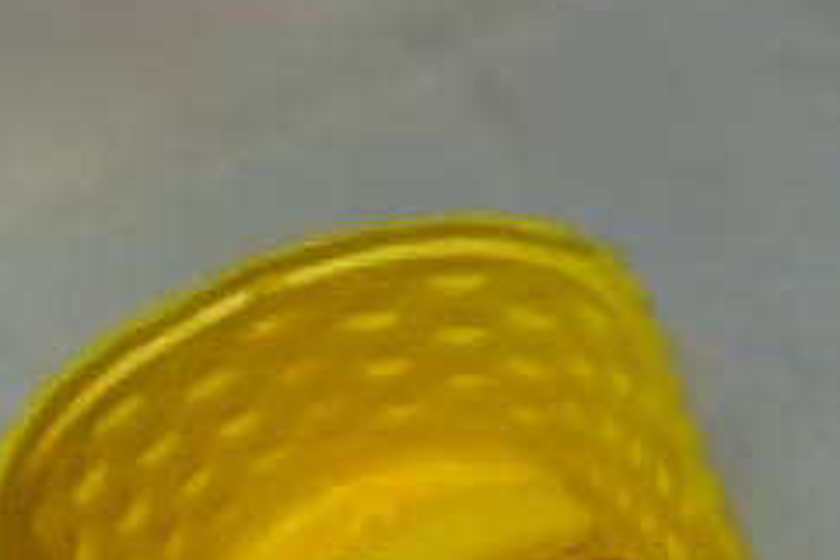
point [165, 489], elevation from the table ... 0.047 metres
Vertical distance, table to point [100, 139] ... 0.023 metres
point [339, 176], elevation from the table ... 0.000 metres
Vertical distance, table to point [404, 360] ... 0.051 metres
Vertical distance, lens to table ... 0.390 metres
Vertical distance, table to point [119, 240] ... 0.000 metres
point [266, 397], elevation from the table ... 0.056 metres
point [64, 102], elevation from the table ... 0.045 metres
